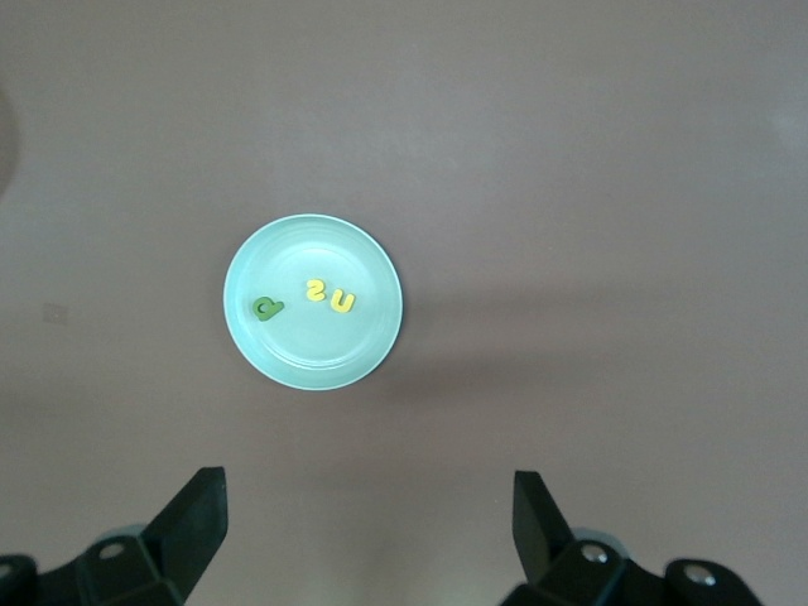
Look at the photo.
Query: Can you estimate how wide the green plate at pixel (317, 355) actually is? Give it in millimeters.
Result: 199
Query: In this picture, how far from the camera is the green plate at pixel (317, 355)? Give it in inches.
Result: 22.4
